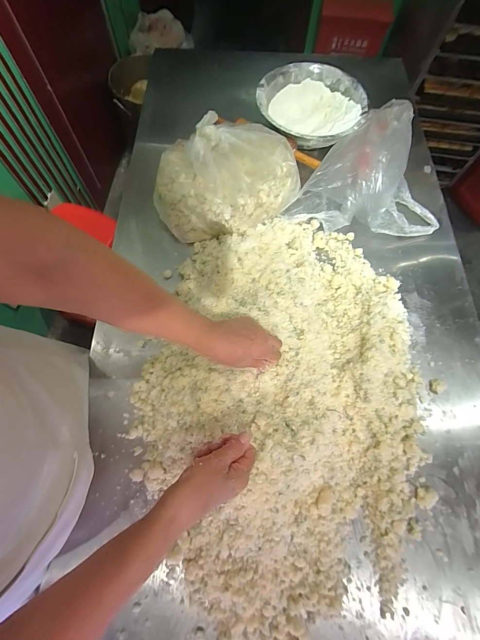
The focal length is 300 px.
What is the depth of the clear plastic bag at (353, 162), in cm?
70.0
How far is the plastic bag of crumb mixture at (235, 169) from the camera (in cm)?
63.7
